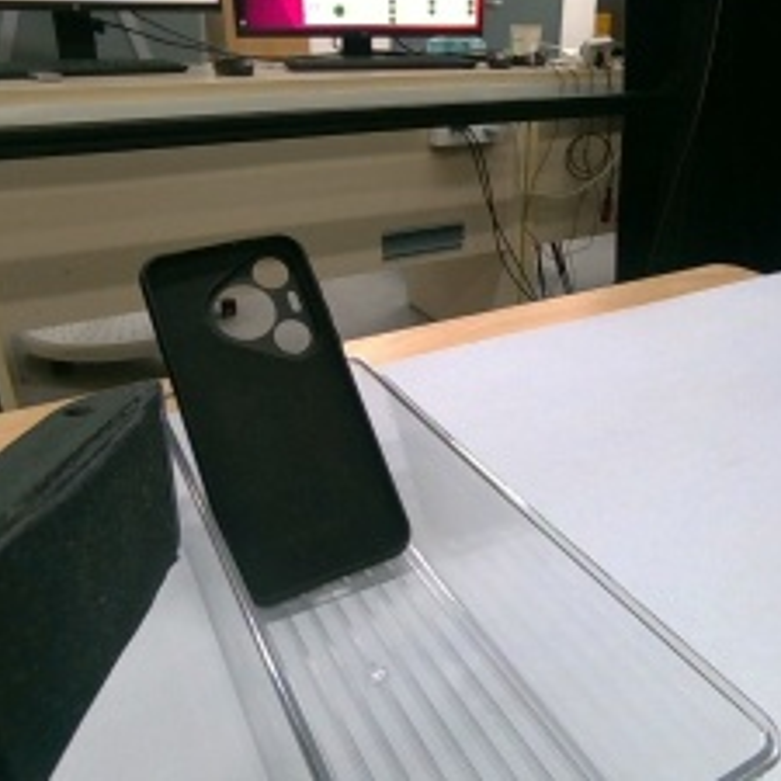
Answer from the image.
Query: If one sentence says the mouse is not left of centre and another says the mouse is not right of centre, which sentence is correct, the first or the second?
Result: the second
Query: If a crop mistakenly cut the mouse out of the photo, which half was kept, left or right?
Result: right
